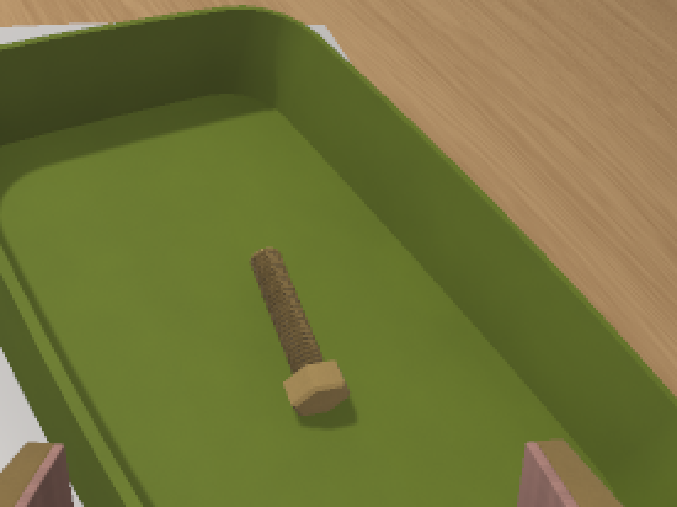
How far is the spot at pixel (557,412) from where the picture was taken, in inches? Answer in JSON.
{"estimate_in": 10.4}
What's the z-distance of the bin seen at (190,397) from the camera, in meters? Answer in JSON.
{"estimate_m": 0.227}
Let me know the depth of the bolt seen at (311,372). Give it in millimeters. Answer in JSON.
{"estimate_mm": 226}
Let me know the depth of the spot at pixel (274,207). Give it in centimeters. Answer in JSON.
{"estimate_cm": 29.8}
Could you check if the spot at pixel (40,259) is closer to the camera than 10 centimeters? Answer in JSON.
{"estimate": false}
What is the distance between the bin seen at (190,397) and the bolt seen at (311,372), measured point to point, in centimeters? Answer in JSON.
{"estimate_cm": 4.1}
